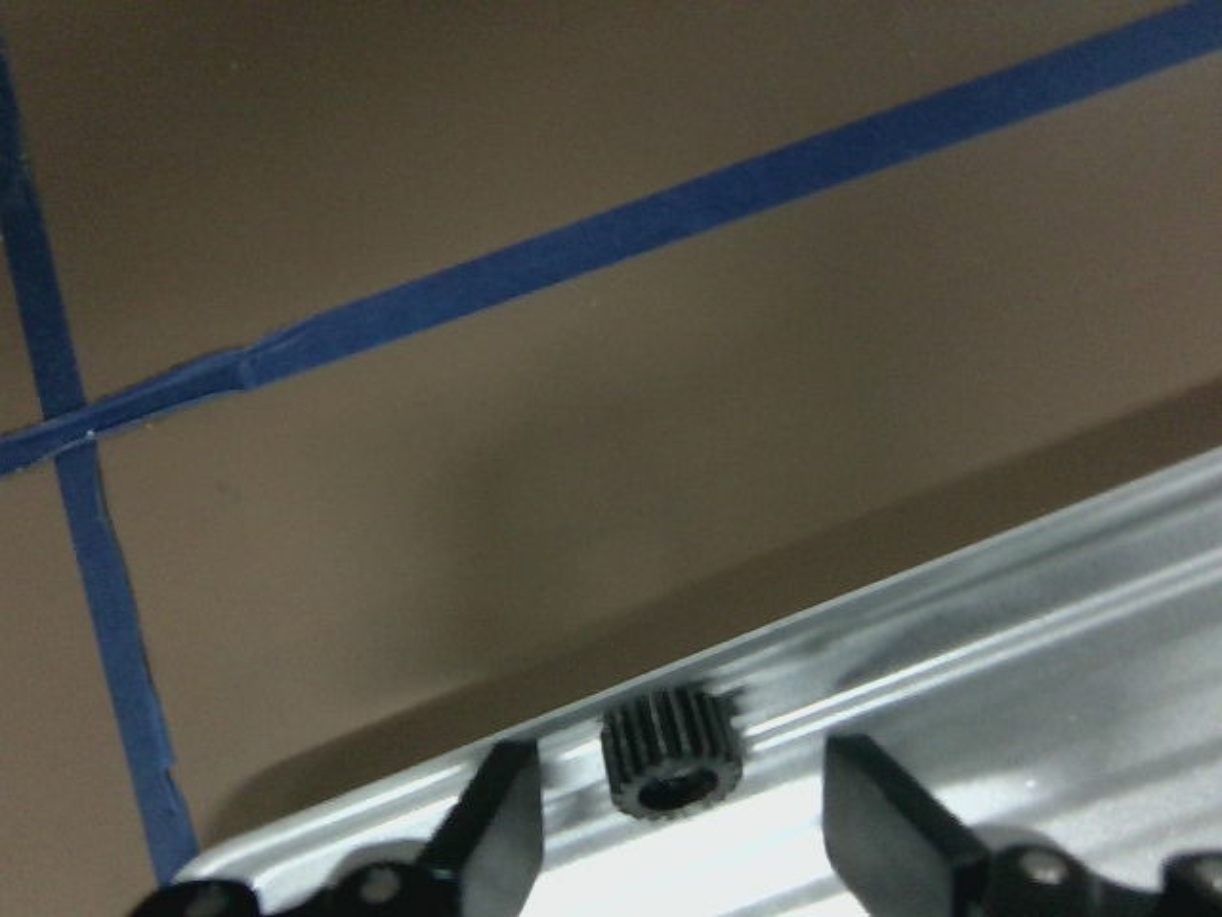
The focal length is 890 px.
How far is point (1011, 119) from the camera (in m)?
0.155
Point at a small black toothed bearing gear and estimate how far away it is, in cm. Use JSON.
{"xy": [673, 755], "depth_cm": 13.7}
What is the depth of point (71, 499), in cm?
17.9
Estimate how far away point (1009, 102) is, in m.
0.155
